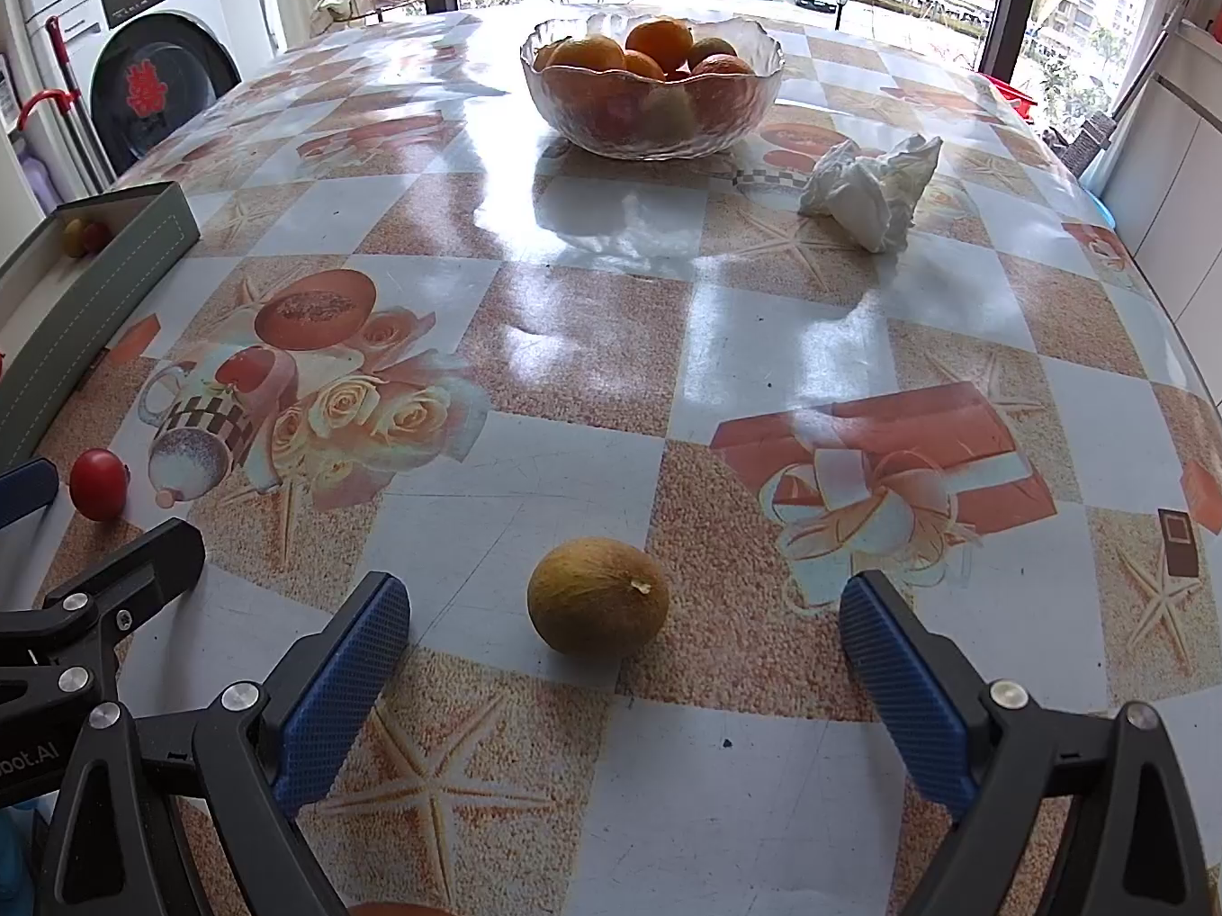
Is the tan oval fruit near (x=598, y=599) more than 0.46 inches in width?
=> Yes
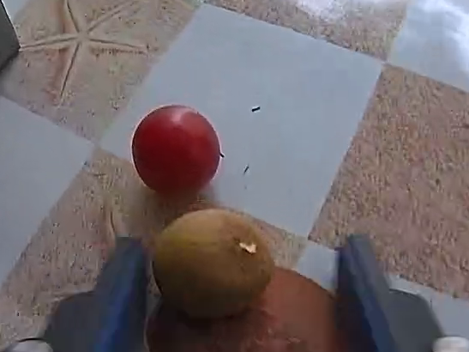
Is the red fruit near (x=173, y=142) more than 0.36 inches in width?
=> Yes
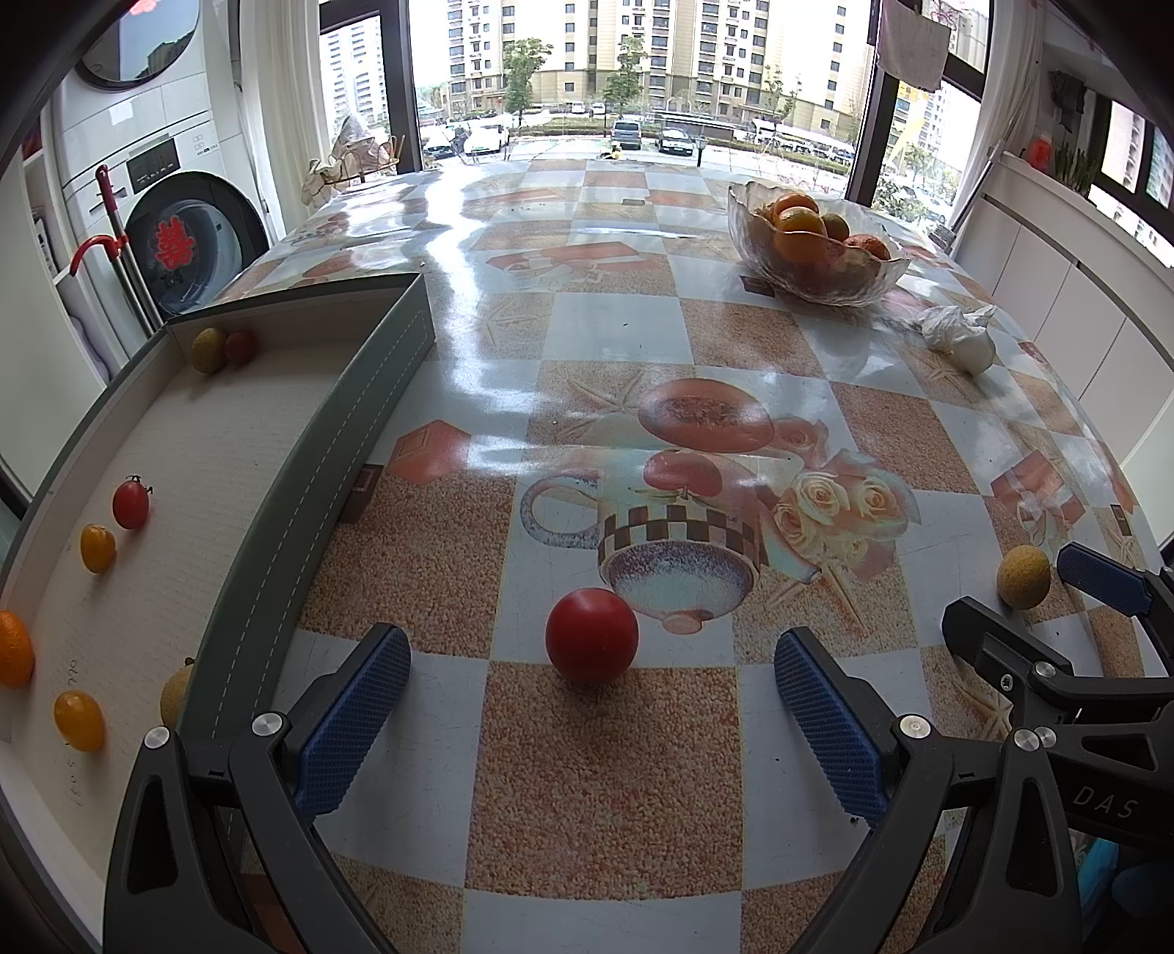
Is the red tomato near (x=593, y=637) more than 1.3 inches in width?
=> No
